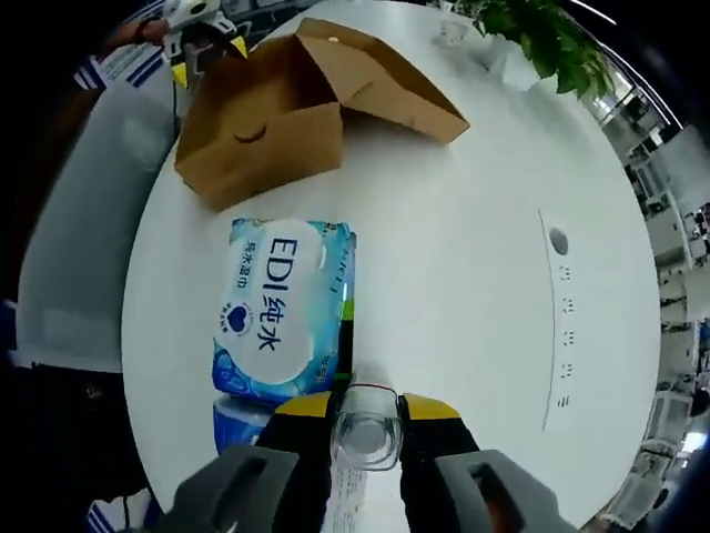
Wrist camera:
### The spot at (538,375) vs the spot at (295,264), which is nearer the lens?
The spot at (295,264).

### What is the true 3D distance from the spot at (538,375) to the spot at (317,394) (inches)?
~9.9 inches.

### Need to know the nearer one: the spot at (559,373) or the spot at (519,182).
The spot at (559,373).

